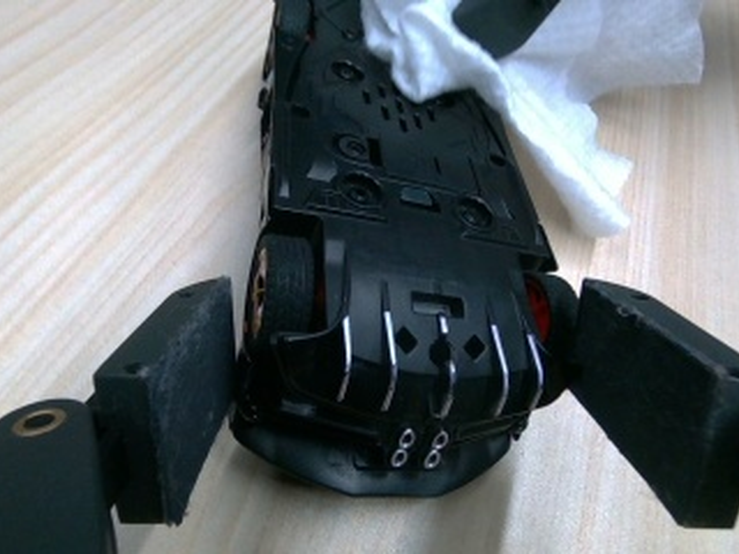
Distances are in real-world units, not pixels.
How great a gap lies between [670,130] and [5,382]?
9.22 inches

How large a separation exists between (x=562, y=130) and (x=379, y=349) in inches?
4.61

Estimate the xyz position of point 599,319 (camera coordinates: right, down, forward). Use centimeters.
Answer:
(3.9, 0.7, 8.6)

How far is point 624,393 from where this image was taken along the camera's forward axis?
8.1 cm

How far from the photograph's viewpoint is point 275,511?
0.348ft

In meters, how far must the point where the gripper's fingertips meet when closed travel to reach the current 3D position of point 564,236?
0.074

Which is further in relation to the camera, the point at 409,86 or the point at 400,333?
the point at 409,86

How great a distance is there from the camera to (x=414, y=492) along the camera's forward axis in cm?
9.0

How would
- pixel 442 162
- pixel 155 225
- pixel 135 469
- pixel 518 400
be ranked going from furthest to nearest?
pixel 155 225, pixel 442 162, pixel 518 400, pixel 135 469

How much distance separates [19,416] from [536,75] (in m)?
0.160

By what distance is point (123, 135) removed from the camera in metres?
0.156

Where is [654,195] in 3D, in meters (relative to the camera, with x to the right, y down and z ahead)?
(0.100, -0.029, 0.177)

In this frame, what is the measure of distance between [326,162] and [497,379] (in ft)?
0.164

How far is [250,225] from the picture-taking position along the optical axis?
145 mm

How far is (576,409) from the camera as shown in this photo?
0.422 ft

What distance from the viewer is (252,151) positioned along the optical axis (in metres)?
0.160

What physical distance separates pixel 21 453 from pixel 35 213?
106 mm

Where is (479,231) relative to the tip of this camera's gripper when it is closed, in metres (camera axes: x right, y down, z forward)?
(0.014, -0.016, -0.017)

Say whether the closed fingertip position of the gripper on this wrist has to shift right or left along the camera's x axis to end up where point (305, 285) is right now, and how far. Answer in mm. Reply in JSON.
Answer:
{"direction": "left", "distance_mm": 18}

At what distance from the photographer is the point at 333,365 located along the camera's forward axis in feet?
0.251

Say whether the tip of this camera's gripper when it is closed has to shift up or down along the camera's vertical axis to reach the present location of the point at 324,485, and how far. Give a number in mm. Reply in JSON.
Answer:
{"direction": "down", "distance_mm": 29}

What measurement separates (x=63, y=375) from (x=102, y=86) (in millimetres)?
103

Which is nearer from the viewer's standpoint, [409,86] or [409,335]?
[409,335]

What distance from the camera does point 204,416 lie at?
3.07 inches

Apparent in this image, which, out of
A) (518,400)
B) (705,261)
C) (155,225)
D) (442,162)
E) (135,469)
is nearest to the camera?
(135,469)

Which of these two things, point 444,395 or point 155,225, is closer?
point 444,395

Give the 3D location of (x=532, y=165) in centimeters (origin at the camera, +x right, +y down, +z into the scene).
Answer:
(5.6, -3.9, 17.5)
